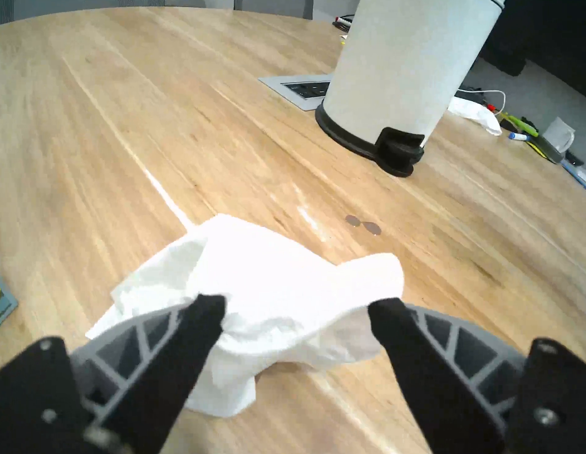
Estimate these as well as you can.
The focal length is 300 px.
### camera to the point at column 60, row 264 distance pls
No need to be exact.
19 centimetres

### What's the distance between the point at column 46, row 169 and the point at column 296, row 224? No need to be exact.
23 centimetres

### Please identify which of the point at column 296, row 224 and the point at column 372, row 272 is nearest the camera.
The point at column 372, row 272

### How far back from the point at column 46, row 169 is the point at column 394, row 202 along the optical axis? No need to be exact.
11 centimetres

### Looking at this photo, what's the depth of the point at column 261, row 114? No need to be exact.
41 centimetres

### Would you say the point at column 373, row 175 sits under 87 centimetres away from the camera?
Yes

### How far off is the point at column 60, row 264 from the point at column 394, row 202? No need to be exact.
33 centimetres

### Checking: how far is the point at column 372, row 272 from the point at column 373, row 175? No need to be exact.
28 centimetres

